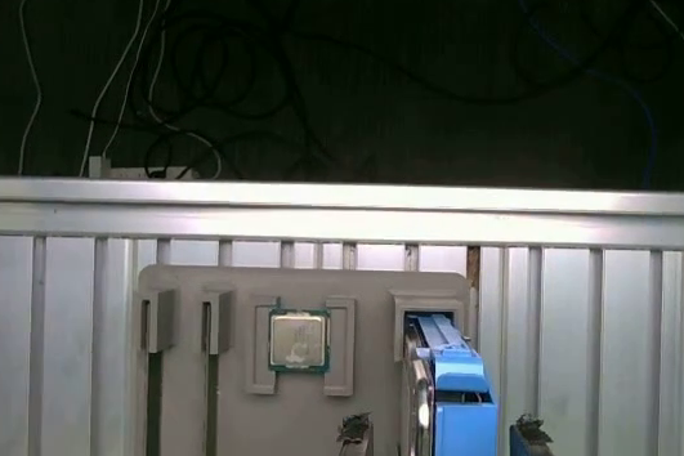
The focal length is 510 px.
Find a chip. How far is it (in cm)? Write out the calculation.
Position in the image: (298, 340)
Opposite edges: (268, 339), (328, 340)
Size in the image = √((328 − 268)² + (340 − 339)²) = 60 px
True size ≈ 3.7 cm
Distance = focal length × true size ÷ size in the image = 510 × 3.7 ÷ 60 = 31.4 cm
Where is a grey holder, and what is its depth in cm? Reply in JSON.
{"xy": [285, 437], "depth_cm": 31.7}
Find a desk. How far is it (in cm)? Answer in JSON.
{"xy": [652, 360], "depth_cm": 32.9}
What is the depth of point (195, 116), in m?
1.155
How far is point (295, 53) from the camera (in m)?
1.153
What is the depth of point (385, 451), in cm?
31.7
